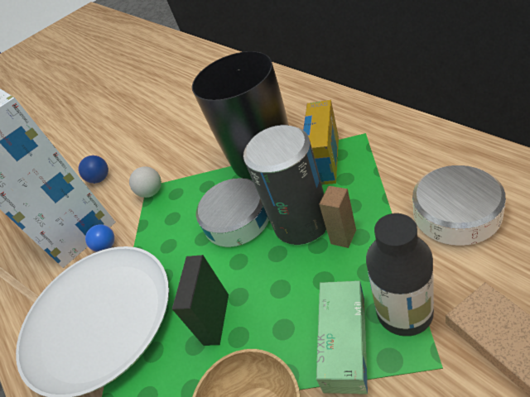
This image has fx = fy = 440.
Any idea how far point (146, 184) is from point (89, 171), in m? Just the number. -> 0.12
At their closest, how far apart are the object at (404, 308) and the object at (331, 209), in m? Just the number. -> 0.06
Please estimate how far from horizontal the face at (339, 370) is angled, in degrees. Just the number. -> 0
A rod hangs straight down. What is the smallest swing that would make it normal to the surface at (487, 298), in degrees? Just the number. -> 0
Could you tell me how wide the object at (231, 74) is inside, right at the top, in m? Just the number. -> 0.10
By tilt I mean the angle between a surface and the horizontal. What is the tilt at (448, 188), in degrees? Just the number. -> 0
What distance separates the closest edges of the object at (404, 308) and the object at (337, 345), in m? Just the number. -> 0.01
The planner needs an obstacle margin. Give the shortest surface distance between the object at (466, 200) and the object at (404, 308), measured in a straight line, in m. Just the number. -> 0.06
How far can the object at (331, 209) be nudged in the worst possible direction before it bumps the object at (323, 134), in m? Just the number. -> 0.07
